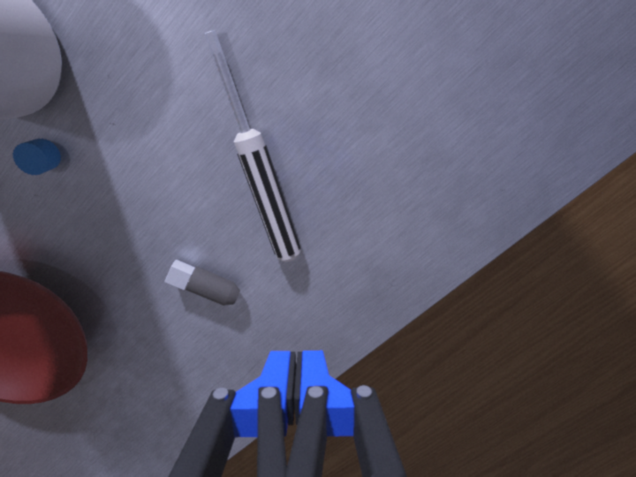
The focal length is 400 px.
Q: Estimate the depth separation of the bowl at (37, 343) relative to the cap at (36, 156). Tell me briefly.
A: Looks like 6.1 cm.
Q: Seen from the camera, which is farther off, the spot at (613, 464) or the plug at (202, 283)? Tell me briefly.
A: The spot at (613, 464) is farther.
Q: From this vantage point, how far off is the screwdriver at (258, 168)? Tell me briefly.
A: The camera is 21.6 cm from the screwdriver at (258, 168).
Q: What's the depth of the spot at (568, 149) in this frame? Tell me briefly.
A: Roughly 23.3 cm.
Q: If I'm looking through this camera, how far away is the spot at (185, 292)? Tell me briefly.
A: It's 26.6 cm away.
Q: What's the depth to the spot at (500, 439)? Tell me briefly.
A: It's 130.7 cm away.
Q: The spot at (72, 61) or the spot at (583, 226): which one is nearer the camera? Tell me briefly.
A: It's the spot at (72, 61).
Q: Is the spot at (44, 332) more distant from the camera than 45 cm? (yes/no)
A: no
